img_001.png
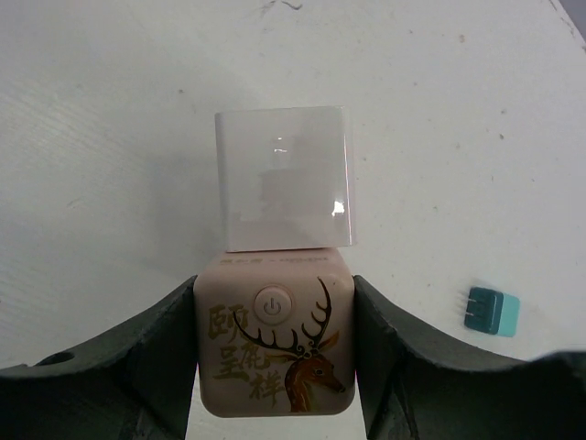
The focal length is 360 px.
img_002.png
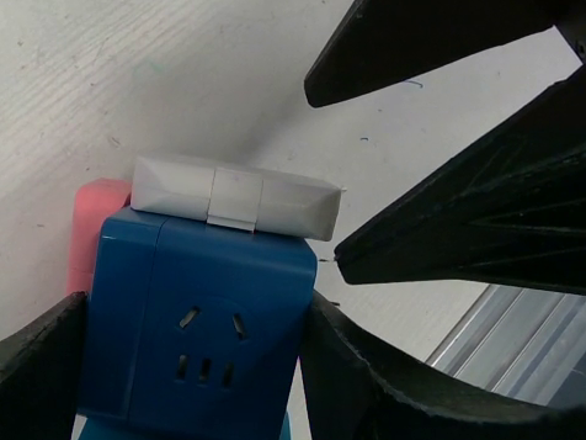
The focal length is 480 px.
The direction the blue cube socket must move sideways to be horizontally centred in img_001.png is left.
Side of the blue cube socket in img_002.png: left.
